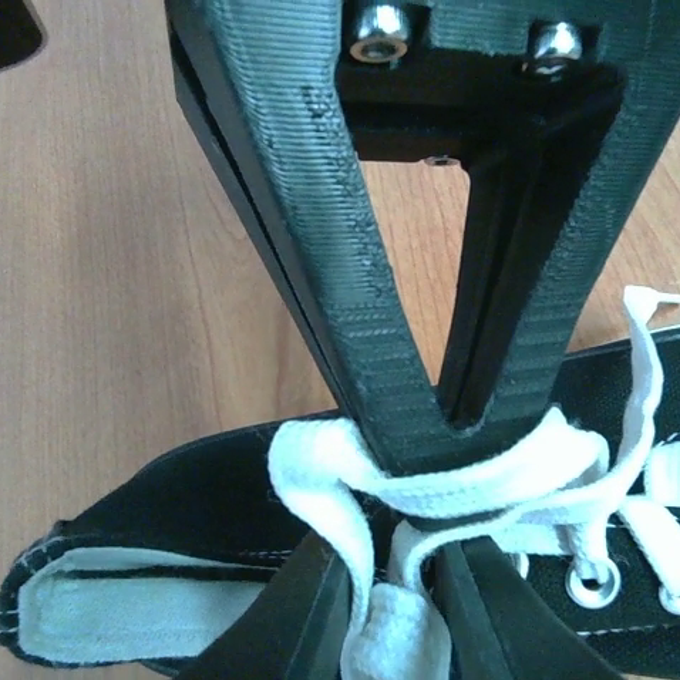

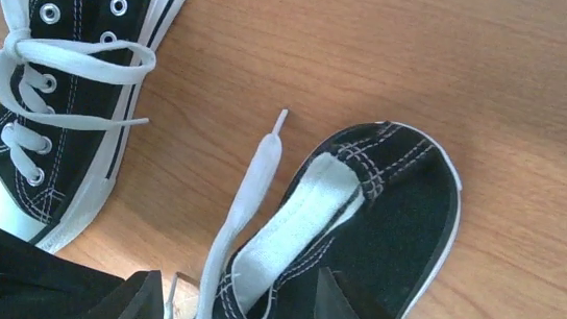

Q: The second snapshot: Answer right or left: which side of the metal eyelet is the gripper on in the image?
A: right
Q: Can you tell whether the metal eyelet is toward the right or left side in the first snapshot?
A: right
